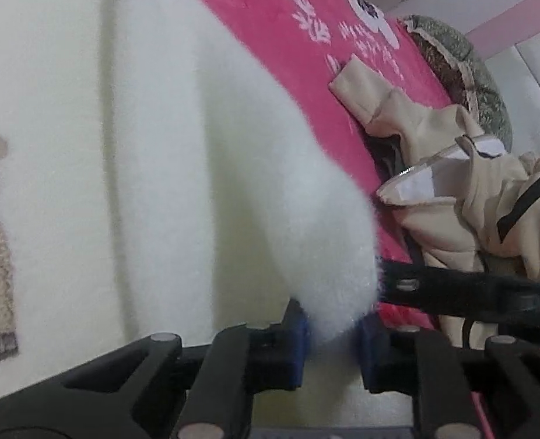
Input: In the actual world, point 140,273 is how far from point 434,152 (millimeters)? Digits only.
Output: 358
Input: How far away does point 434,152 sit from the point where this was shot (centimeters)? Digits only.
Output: 43.1
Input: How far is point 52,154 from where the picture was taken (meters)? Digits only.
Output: 0.162
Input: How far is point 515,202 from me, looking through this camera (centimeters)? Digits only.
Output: 35.8
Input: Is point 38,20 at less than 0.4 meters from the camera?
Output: Yes.
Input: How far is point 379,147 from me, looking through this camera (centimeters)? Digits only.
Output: 41.7
